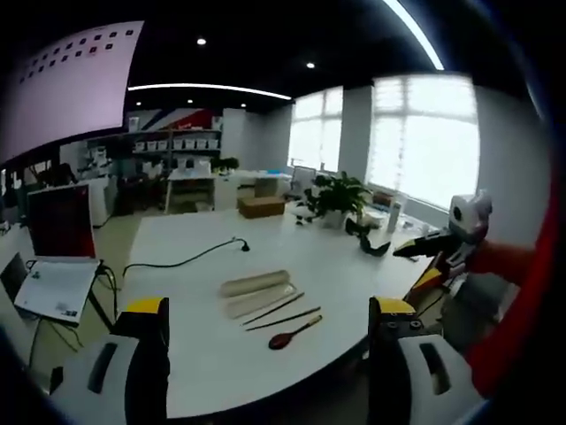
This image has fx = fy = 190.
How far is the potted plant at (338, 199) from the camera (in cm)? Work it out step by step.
True span ≈ 33.2 cm
Edges: (316, 177), (351, 213)
Span in pixels = sqrt((351 - 316)^2 + (213 - 177)^2) = 50 px
Distance from the camera = focal length * true span / span in pixels = 190 * 33.2 / 50 = 126.2 cm
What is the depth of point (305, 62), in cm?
282.0
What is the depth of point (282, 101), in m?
5.117
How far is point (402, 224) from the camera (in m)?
1.407
